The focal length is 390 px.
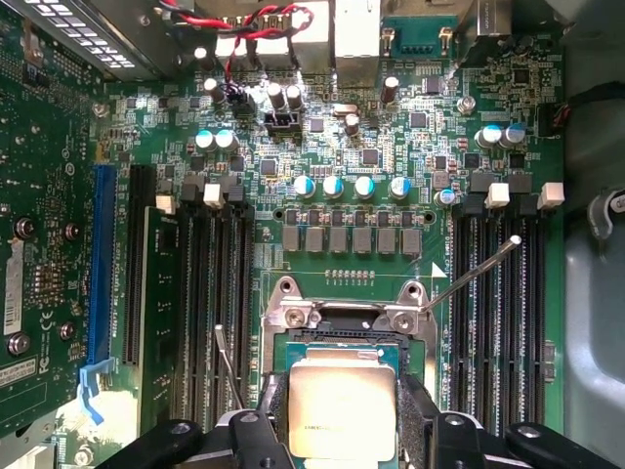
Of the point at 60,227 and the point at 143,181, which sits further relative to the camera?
the point at 143,181

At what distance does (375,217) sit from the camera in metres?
0.170

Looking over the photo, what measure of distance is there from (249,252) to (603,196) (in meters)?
0.142

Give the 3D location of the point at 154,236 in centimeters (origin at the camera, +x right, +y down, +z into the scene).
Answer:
(-6.2, -0.1, 15.2)

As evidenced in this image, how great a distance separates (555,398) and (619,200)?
84 millimetres

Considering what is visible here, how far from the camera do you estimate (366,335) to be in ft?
0.548

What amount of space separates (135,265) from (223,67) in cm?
10.0

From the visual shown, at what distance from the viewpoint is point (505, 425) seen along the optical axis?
6.30 inches

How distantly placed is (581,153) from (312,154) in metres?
0.112

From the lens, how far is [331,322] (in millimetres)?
169

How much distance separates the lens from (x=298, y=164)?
0.175 m

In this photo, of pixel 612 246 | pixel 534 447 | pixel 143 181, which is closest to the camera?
pixel 534 447

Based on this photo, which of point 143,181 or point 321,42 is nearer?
point 321,42

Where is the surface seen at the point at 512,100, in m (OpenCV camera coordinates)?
(0.088, -0.061, 0.168)

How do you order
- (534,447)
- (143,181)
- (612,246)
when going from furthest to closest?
(143,181) → (612,246) → (534,447)

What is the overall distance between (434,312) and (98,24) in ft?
0.569

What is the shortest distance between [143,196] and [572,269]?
190 millimetres

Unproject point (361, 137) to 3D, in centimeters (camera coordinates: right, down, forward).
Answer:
(2.2, -4.6, 17.3)

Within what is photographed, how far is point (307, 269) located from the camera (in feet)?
0.566

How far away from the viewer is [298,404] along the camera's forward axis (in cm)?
14.7

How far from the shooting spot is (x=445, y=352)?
165 millimetres

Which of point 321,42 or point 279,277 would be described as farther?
point 279,277

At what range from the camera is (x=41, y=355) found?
0.470 ft
